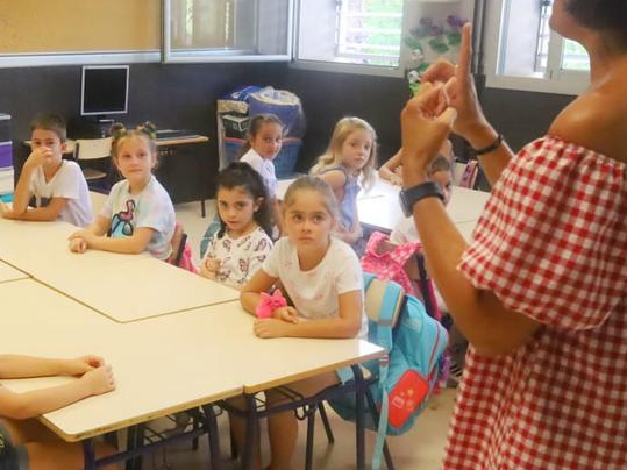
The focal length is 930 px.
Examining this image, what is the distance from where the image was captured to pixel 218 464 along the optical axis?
2314 mm

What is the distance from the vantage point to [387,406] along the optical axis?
2.84 meters

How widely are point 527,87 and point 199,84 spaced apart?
2556mm

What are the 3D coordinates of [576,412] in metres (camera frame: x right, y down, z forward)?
(0.32, 0.22, 1.17)

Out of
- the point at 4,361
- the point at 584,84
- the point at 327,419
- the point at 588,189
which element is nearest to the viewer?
the point at 588,189

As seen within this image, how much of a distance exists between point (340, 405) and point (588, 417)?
1.87 m

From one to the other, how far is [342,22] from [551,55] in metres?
2.07

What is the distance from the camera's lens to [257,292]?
275 cm

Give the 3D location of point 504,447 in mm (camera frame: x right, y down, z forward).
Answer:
(241, 273, 1216)

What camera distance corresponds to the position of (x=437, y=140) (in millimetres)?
1343

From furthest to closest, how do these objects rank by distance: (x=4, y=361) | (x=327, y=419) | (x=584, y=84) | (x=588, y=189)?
(x=584, y=84)
(x=327, y=419)
(x=4, y=361)
(x=588, y=189)

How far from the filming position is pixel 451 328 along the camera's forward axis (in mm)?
3933

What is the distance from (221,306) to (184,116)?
4.57 m

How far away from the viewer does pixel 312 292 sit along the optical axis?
8.92 feet

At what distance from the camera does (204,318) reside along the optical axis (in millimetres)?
2638

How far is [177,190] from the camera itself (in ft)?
23.7

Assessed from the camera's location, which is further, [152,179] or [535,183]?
[152,179]

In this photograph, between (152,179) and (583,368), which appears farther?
(152,179)

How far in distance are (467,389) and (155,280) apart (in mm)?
1844

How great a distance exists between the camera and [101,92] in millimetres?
6442

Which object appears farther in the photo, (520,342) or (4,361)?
(4,361)

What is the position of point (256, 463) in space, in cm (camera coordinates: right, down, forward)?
(-18, 72, 287)

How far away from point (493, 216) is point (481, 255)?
0.06 m
